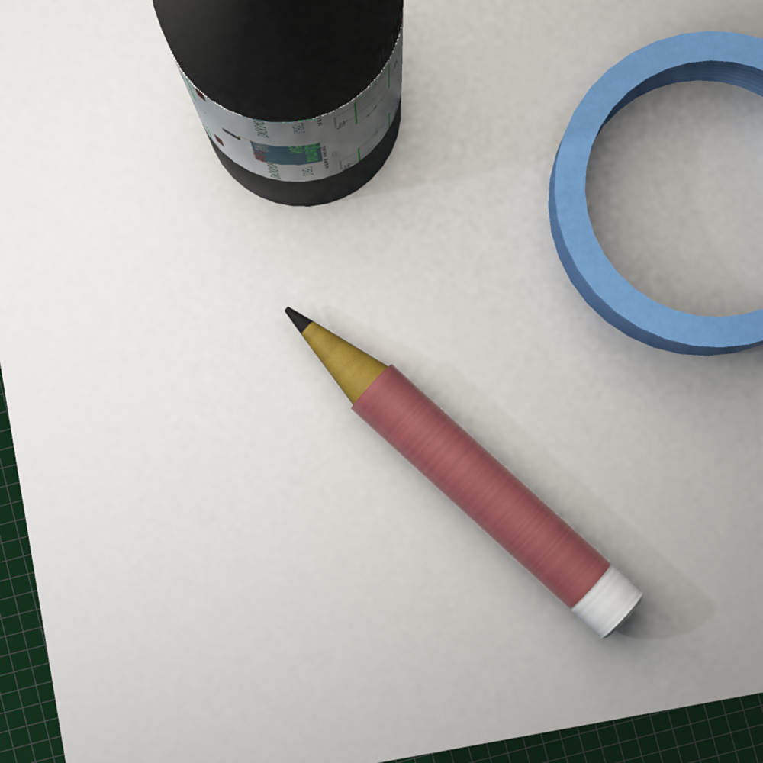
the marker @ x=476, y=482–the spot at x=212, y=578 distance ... 8.5 cm
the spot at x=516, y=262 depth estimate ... 59.4 cm
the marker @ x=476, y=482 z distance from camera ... 57.0 cm
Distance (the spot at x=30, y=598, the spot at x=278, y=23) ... 147.5 cm
